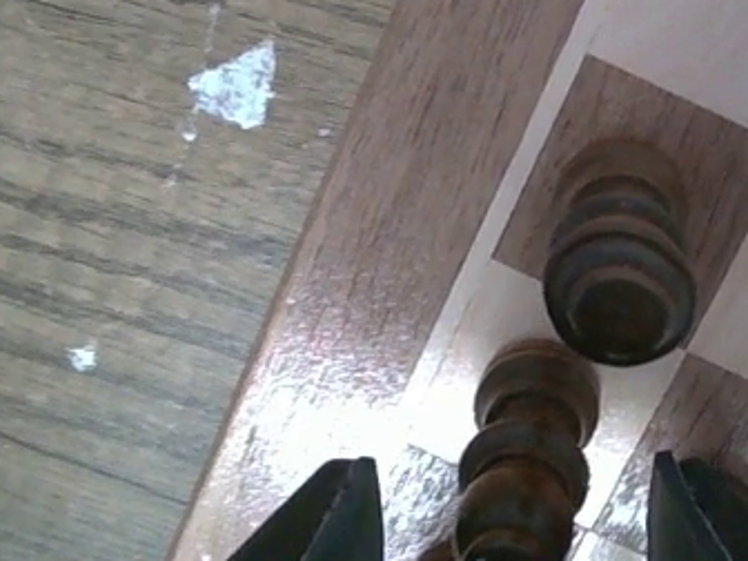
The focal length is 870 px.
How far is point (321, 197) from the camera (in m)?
0.123
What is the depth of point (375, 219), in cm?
12.2
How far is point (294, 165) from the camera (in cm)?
14.8
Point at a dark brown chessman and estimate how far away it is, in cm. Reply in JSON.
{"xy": [619, 286], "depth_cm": 7.1}
